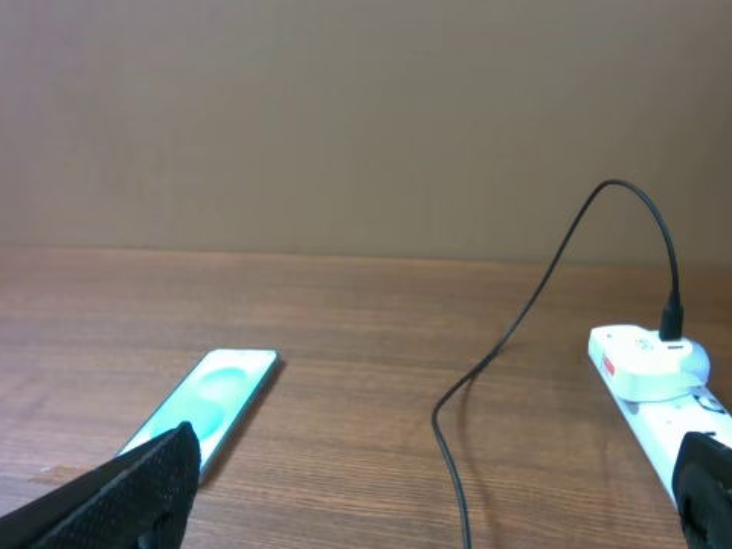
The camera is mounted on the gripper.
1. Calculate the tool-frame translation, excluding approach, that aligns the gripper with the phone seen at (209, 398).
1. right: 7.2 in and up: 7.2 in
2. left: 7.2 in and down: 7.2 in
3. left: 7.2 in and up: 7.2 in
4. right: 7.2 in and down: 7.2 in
2.
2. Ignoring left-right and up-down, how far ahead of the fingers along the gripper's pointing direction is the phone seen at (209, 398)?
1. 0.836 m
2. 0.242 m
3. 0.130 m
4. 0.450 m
2.
